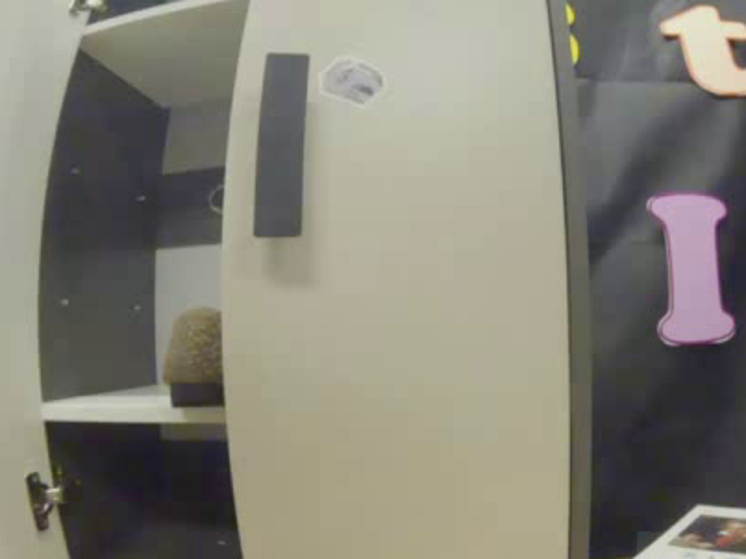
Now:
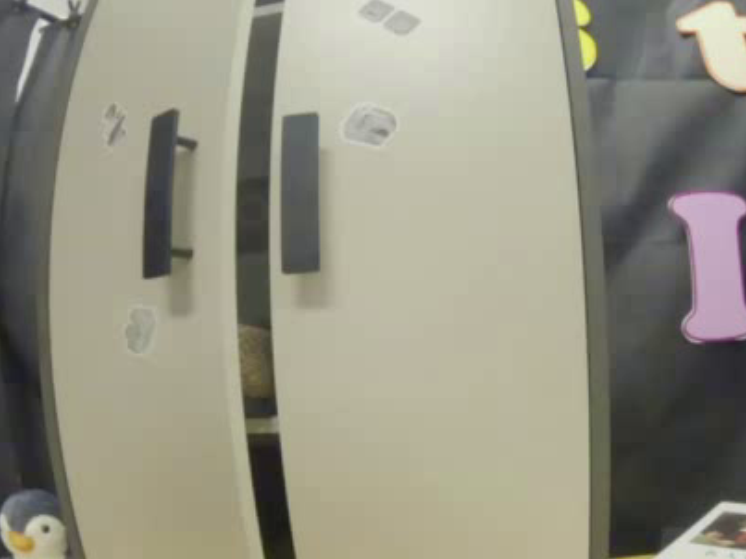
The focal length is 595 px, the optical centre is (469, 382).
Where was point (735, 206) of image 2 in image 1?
[714, 208]
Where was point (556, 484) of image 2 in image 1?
[536, 478]
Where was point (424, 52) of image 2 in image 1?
[414, 39]
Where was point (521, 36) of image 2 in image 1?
[510, 20]
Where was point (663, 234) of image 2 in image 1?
[641, 234]
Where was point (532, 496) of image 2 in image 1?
[511, 492]
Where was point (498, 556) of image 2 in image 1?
[475, 554]
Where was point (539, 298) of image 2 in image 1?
[522, 285]
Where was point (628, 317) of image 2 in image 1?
[605, 317]
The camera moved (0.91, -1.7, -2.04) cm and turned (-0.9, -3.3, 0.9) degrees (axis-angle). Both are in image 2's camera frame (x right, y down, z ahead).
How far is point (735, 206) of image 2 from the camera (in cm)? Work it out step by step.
In image 1: (714, 208)
Lens distortion: too large to triangulate
Depth ≈ 96.0 cm
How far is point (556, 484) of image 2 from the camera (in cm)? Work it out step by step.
In image 1: (536, 478)
Lens distortion: too large to triangulate
Depth ≈ 47.3 cm
